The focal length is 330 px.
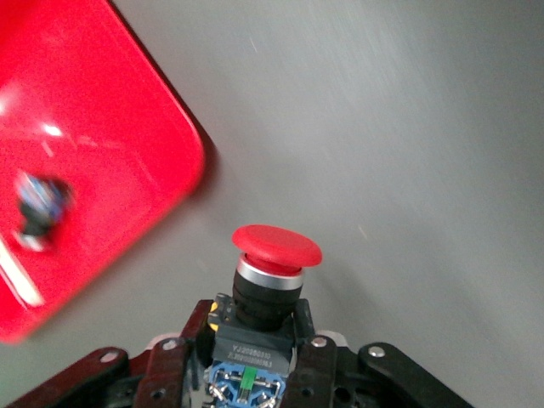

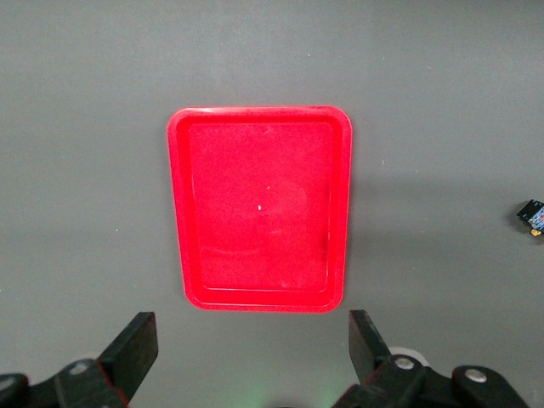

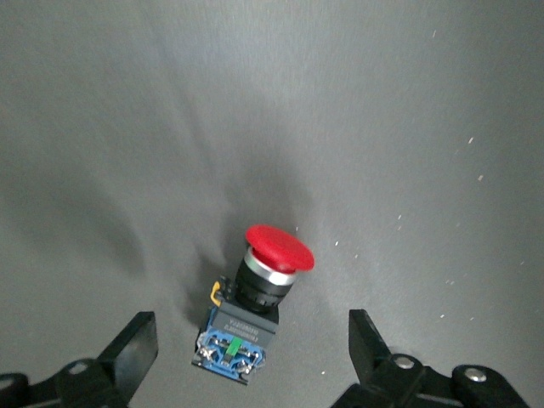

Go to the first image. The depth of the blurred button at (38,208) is 30.8cm.
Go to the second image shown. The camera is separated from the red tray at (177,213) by 51.9cm.
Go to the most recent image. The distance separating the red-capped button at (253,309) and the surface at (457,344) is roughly 14.1cm.
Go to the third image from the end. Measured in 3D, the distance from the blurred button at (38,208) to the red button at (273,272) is 28.9cm.
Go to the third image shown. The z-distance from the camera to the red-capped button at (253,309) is 16.6cm.
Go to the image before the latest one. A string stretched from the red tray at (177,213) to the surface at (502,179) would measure 49.9cm.
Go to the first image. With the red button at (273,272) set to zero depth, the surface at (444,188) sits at 10.2cm.
